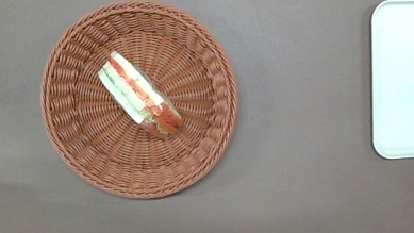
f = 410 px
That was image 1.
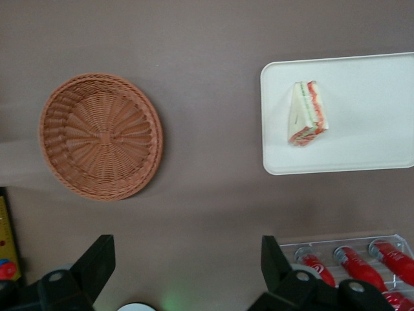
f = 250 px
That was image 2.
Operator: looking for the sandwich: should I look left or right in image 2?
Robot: right
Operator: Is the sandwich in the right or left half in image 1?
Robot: left
